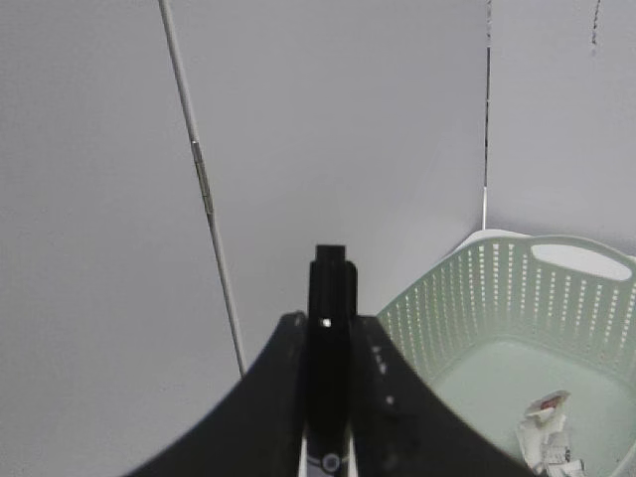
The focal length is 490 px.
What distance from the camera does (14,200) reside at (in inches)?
9.53

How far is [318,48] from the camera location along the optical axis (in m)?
0.379

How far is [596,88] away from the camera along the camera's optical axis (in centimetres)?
53.6

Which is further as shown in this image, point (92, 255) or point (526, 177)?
point (526, 177)

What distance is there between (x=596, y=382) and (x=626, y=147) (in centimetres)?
27.5

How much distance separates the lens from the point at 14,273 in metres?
0.249

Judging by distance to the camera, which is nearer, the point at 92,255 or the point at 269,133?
the point at 92,255

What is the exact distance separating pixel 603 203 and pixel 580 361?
0.769 ft

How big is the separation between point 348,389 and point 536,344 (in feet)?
1.261

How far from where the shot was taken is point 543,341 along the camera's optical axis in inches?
17.05

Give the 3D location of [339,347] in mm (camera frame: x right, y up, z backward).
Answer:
(5, -28, -108)

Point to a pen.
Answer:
(329, 327)

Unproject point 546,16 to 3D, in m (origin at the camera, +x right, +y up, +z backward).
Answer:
(0.252, 0.227, -0.545)

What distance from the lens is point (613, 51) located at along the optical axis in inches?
20.25

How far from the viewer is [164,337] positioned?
323mm

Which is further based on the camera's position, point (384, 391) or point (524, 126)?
point (524, 126)

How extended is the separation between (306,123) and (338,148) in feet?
0.146

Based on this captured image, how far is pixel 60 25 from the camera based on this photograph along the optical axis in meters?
0.246
